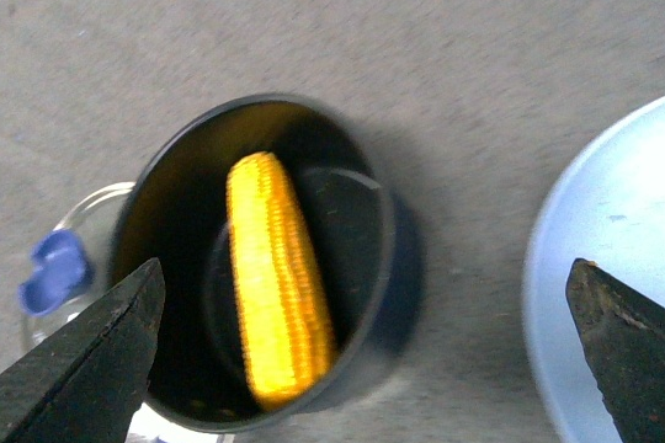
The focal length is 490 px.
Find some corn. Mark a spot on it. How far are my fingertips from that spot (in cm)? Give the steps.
Where the fingertips would meet: pixel (353, 272), depth ~ 10.0 cm
Corn: pixel (287, 340), depth ~ 24.5 cm
Forward = object depth - fingertip depth = 24.5 - 10.0 = 14.5 cm
Right of the fingertips ~ -2.2 cm
Down from the fingertips ~ 6.7 cm
Straight-line distance = sqrt(forward**2 + right**2 + down**2) = sqrt(14.5**2 + (-2.2)**2 + 6.7**2) = 16.1 cm
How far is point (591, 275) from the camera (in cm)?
9.4
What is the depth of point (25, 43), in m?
0.620
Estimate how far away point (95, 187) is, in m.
0.446
